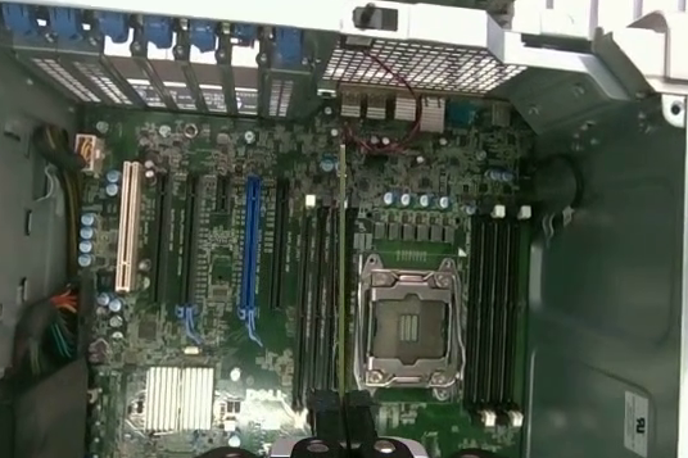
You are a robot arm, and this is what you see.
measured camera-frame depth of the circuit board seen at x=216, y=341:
13.6 inches
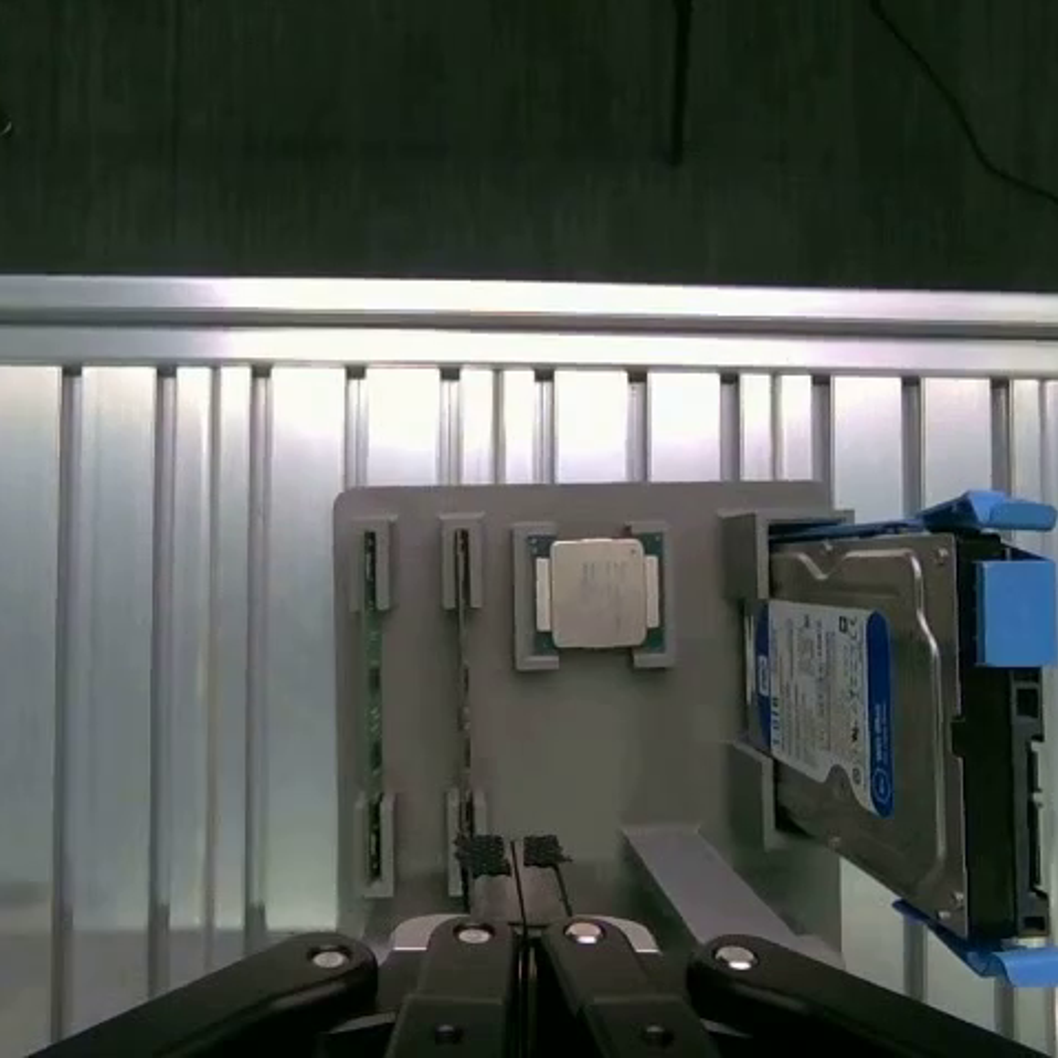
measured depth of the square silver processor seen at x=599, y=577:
13.5 inches
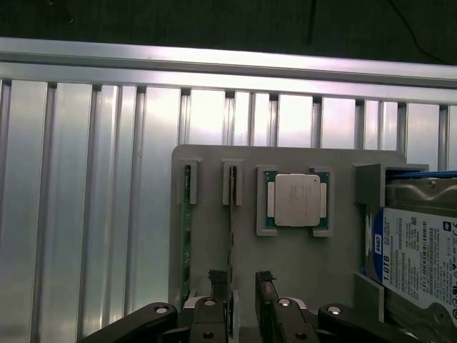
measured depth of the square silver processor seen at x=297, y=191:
9.0 inches
